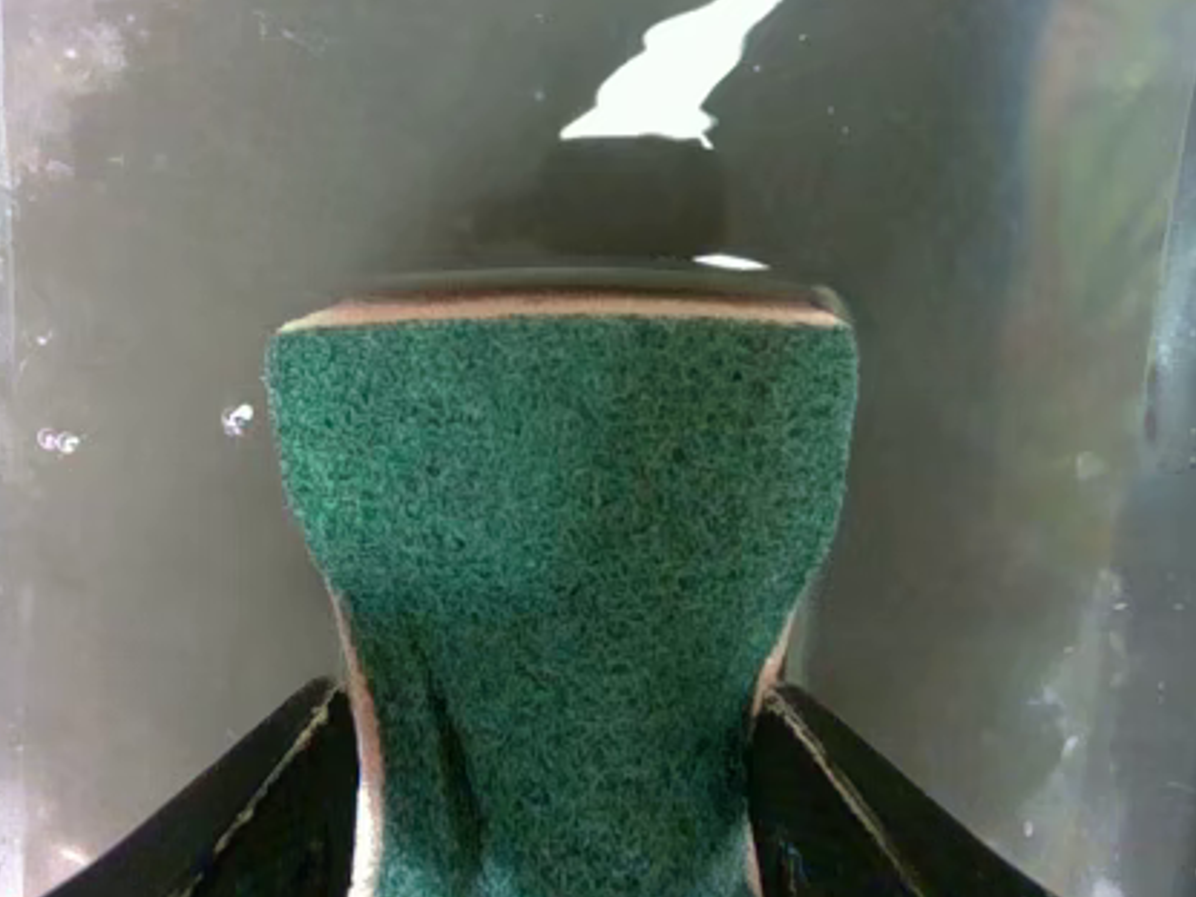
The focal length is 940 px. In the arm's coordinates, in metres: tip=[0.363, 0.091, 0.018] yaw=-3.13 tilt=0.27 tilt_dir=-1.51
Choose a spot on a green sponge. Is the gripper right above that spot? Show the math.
Green sponge: at (562, 452)
Where the gripper would land: (547, 733)
Gap right in the image ≈ 0.001 m
Gap up in the image ≈ 0.031 m
Image right, in the arm's axes = (cos(yaw), sin(yaw)) = (cos(-3.13), sin(-3.13)) = (-1.000, -0.012)
Image up, in the arm's axes = (-sin(yaw), cos(yaw)) = (0.012, -1.000)
Move = gap right * image right + gap up * image up = 0.001 * (-1.000, -0.012) + 0.031 * (0.012, -1.000) = (-0.001, -0.031) m
New position = tip + move = (0.363, 0.091) + (-0.001, -0.031) = (0.362, 0.060) m
Length of the move = sqrt((-0.001)^2 + (-0.031)^2) = 0.031 m
Lined up (within 0.02 m)? 0.031 >= 0.02, so no
